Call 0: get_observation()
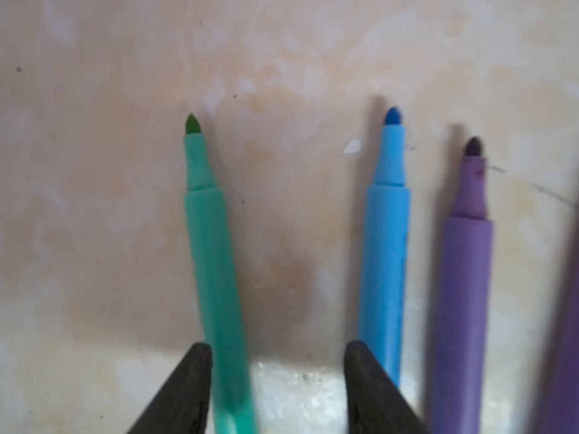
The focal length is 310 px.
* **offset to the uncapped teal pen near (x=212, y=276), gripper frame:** 2.2 centimetres left, then 1.2 centimetres up, then 2.2 centimetres forward
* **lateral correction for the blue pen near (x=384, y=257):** Right
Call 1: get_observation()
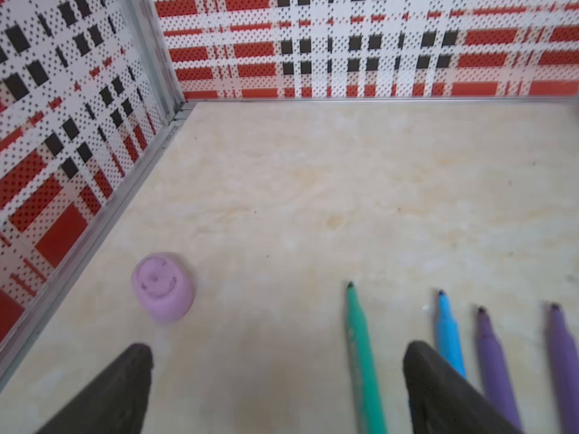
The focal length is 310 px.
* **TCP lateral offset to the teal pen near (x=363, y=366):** 6.2 centimetres right
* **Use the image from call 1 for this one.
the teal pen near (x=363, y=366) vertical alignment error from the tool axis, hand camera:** 11.3 centimetres down
